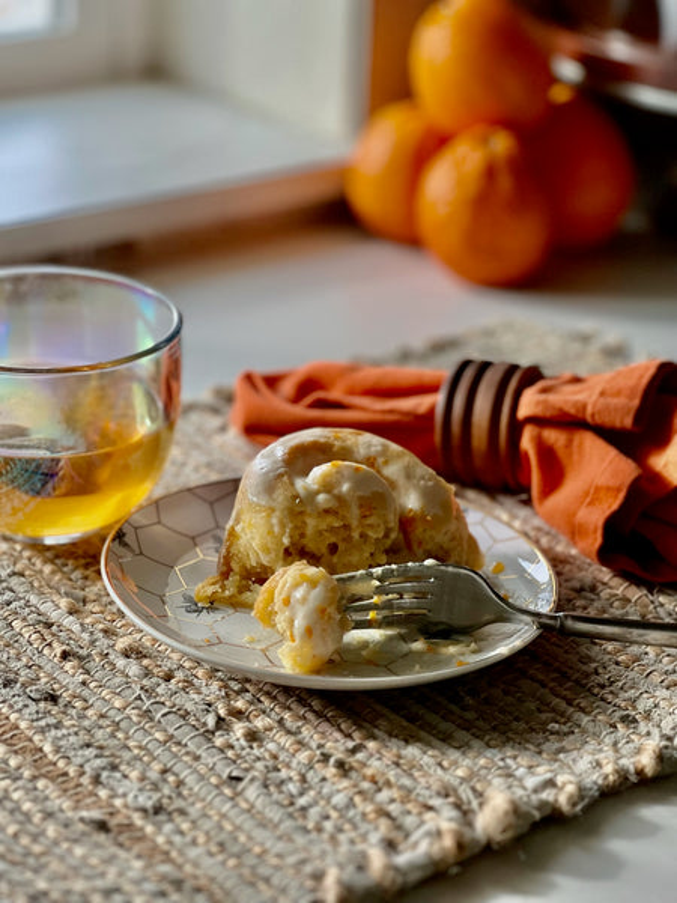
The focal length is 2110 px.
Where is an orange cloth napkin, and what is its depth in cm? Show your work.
Location: (342, 402)
Edges: (235, 398), (434, 407)
Apparent size = sqrt((434 - 235)**2 + (407 - 398)**2) = 199 px
Physical size ~ 7.9 cm
Distance from the camera = focal length * physical size / apparent size = 2110 * 7.9 / 199 = 83.8 cm
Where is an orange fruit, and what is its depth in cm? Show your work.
Location: (582, 169)
Edges: (566, 85), (596, 244)
Apparent size = sqrt((596 - 566)**2 + (244 - 85)**2) = 162 px
Physical size ~ 8.4 cm
Distance from the camera = focal length * physical size / apparent size = 2110 * 8.4 / 162 = 109.4 cm
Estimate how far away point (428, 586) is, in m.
0.69
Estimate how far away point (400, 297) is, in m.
1.08
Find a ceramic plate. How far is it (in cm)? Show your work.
Location: (247, 647)
Edges: (103, 575), (536, 629)
Apparent size = sqrt((536 - 103)**2 + (629 - 575)**2) = 436 px
Physical size ~ 14.8 cm
Distance from the camera = focal length * physical size / apparent size = 2110 * 14.8 / 436 = 71.6 cm
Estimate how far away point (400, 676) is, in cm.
66.2
